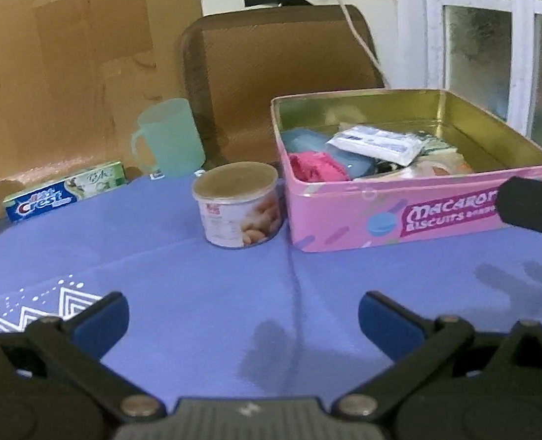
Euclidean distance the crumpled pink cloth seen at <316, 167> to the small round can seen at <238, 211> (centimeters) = 9.9
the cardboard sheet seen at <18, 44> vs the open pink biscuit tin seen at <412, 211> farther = cardboard sheet
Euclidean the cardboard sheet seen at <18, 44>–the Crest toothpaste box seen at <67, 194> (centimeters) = 25.8
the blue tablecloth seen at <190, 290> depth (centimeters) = 30.3
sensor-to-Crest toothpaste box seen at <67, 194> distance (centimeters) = 47.7
